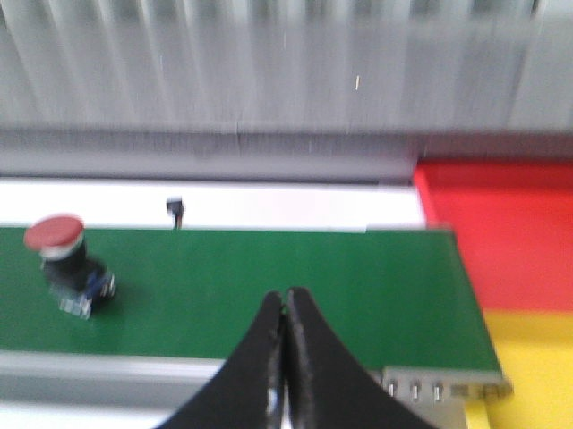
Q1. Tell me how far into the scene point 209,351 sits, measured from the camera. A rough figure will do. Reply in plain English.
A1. Close to 305mm.

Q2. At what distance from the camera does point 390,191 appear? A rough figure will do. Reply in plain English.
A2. That's 575mm.

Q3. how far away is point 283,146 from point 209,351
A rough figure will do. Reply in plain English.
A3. Just about 304mm.

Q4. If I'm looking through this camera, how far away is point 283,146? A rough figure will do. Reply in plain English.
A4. Approximately 549mm.

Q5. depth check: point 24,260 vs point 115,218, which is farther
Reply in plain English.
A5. Point 115,218 lies farther out.

